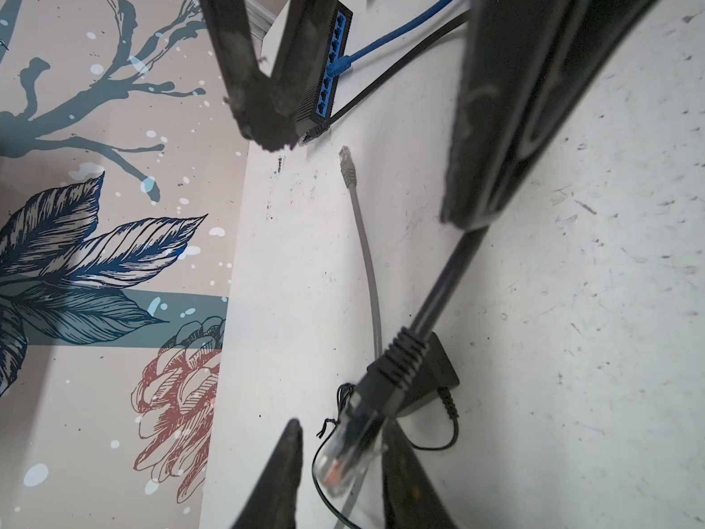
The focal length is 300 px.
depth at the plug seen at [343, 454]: 7.7 centimetres
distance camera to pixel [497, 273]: 18.8 centimetres
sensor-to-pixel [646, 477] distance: 13.1 centimetres
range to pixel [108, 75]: 48.0 centimetres
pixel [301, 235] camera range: 36.9 centimetres
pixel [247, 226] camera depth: 51.1 centimetres
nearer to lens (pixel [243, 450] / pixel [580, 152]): pixel [580, 152]
